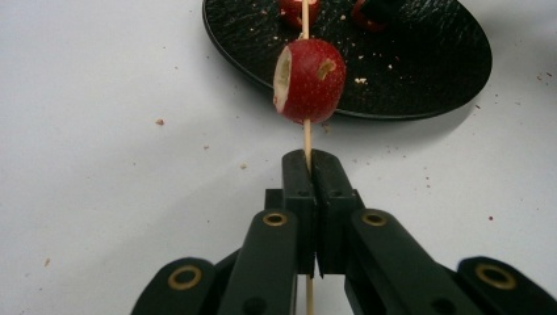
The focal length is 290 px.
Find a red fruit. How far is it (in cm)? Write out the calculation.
Location: (310, 71)
Edge pixels: (309, 40), (309, 118)
Size in the image = 118 - 40 = 78 px
Physical size ≈ 2.4 cm
Distance = focal length · physical size / size in the image = 290 · 2.4 / 78 = 8.9 cm
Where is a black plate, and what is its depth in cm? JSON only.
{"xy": [422, 62], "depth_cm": 20.2}
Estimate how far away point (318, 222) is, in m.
0.078
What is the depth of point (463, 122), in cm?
18.9
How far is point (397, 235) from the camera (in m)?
0.062
